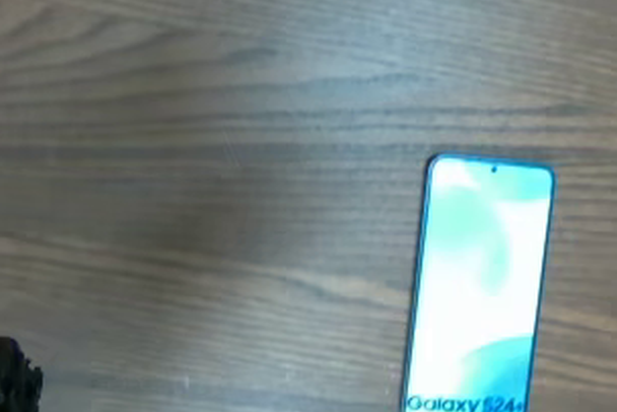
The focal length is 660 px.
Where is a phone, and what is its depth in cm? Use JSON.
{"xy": [488, 195], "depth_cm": 37.7}
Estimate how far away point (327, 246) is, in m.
0.38
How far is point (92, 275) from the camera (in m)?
0.36
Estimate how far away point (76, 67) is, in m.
0.35
